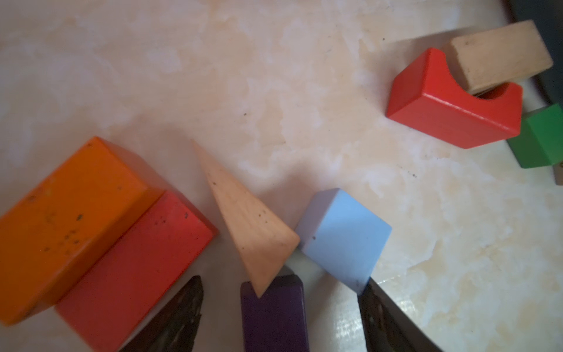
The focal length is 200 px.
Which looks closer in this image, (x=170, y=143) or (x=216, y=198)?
(x=216, y=198)

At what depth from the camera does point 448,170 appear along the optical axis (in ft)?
0.412

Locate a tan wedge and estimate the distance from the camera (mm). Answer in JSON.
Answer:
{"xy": [249, 225], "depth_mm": 77}

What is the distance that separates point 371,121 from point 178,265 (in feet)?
0.421

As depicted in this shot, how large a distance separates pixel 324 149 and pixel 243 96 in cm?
5.6

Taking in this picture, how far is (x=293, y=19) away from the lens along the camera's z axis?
0.424ft

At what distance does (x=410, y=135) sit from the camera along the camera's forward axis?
0.414 ft

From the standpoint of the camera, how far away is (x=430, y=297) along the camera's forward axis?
0.367ft

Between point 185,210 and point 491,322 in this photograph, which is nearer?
point 185,210

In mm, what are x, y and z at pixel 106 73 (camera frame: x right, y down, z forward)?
(-95, -51, 109)

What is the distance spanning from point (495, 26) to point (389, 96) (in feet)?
0.370

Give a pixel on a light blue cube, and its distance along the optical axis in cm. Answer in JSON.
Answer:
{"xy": [344, 235], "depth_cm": 8.2}

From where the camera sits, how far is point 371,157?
0.121 metres

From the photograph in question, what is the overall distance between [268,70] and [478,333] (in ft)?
0.619

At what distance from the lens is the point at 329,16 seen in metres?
0.133

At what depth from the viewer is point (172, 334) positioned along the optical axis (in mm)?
69

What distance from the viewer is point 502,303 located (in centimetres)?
11.7

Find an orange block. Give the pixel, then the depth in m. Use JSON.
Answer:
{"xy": [69, 207], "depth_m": 0.072}

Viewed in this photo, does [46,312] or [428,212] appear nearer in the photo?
[46,312]

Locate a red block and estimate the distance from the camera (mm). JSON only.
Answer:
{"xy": [130, 265], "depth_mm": 81}

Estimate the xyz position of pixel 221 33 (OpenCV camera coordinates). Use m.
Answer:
(-0.034, -0.080, 0.122)
